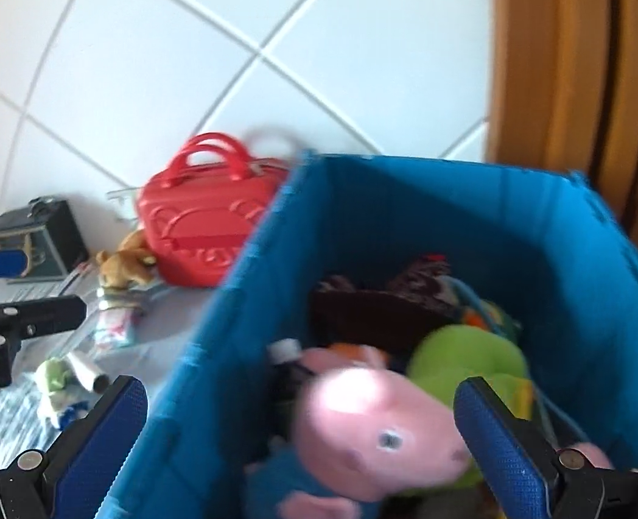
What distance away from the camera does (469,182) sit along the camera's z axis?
401 millimetres

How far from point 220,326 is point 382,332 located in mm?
181

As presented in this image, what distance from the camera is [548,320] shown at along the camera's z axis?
0.387m

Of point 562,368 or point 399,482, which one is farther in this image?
point 562,368

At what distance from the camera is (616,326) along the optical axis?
0.831 feet

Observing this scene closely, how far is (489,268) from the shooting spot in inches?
17.82

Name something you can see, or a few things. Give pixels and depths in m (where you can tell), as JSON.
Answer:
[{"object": "green plush", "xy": [467, 354]}, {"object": "blue crate", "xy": [613, 293], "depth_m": 0.265}, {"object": "red toy handbag", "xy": [205, 226], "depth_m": 0.543}]

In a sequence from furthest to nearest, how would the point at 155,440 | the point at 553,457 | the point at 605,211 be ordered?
the point at 605,211, the point at 155,440, the point at 553,457

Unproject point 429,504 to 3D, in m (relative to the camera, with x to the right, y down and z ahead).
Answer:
(0.079, 0.170, 0.216)

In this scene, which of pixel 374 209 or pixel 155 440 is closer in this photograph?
pixel 155 440

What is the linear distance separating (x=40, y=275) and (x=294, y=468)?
0.701m

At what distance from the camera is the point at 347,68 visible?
18.98 inches

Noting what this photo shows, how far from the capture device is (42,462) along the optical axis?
0.058 meters

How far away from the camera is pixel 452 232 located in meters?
0.438

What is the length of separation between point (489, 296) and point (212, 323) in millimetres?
387

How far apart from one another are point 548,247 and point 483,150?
20.3 cm

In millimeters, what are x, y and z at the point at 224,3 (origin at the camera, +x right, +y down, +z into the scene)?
(-129, -361, 429)

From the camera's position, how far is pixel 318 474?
198 millimetres
